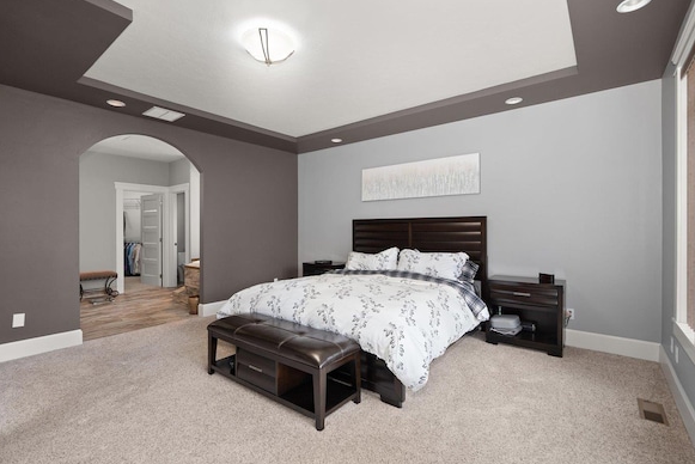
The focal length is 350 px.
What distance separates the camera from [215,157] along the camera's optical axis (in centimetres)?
498

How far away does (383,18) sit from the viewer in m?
2.38

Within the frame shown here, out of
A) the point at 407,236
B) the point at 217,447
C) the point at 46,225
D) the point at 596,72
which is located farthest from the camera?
the point at 407,236

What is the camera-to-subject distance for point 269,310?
3.09 m

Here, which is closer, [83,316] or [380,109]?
[380,109]

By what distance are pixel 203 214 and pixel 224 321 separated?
2.33m

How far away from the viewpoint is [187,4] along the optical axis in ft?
7.28

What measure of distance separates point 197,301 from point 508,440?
4.23m

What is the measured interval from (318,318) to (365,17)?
7.09 feet

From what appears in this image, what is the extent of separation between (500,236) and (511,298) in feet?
2.63

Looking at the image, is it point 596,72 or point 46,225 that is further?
point 46,225

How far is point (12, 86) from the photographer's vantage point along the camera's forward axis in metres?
3.34

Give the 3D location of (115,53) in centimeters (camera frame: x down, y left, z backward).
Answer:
(-142, 184, -282)

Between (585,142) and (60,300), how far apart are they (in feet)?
18.1

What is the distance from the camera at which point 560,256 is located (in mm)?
3647

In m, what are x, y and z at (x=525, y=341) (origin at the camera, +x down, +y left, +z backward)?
(1.06, -1.73, -3.44)

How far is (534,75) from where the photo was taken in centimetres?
324

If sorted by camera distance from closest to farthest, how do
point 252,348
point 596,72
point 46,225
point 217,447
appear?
point 217,447 → point 252,348 → point 596,72 → point 46,225

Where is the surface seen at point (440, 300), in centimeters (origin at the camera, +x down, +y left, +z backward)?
(59, -80, -303)

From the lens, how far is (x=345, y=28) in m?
2.48

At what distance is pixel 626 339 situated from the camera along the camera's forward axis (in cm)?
329

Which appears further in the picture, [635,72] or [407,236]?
[407,236]

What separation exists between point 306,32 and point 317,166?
11.1ft
